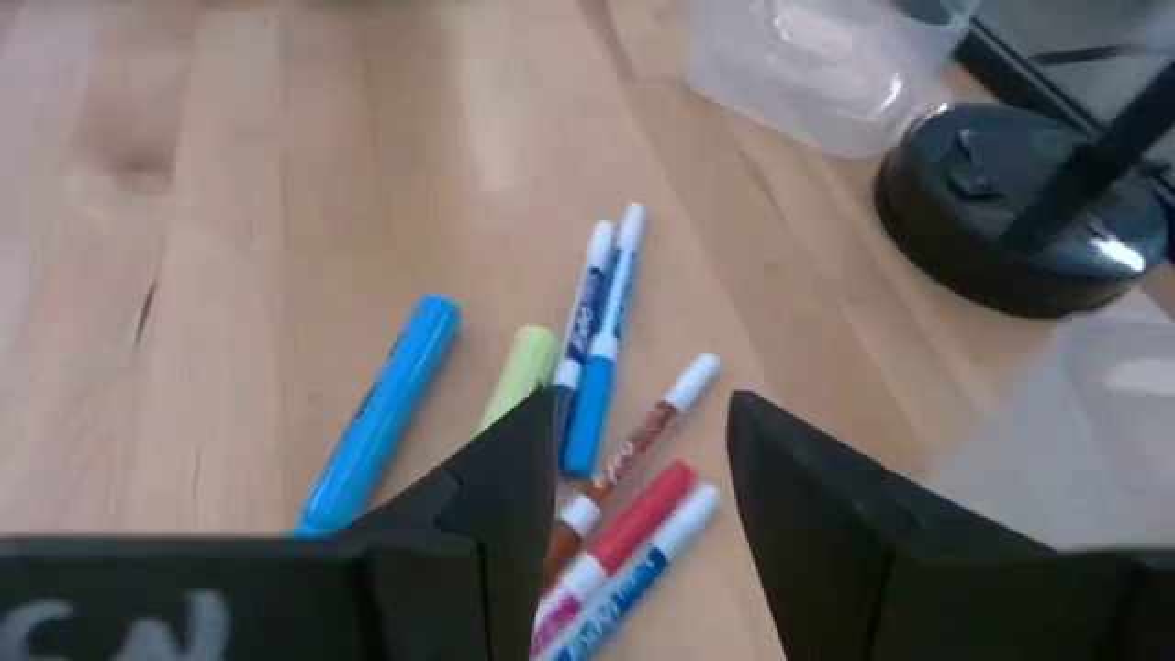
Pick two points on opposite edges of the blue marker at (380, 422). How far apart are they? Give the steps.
Real size ≈ 1.6 cm
Opposite edges: (359, 411), (399, 432)
Size in the image = √((399 - 359)² + (432 - 411)²) = 45 px
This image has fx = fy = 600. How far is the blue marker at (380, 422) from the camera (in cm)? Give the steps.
Depth = focal length · real size / size in the image = 600 · 1.6 / 45 = 21.3 cm
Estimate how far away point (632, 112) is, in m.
0.34
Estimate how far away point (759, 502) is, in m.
0.09
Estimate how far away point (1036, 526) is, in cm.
22.0
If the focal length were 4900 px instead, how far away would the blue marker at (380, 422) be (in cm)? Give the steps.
Depth = focal length · real size / size in the image = 4900 · 1.6 / 45 = 174.2 cm
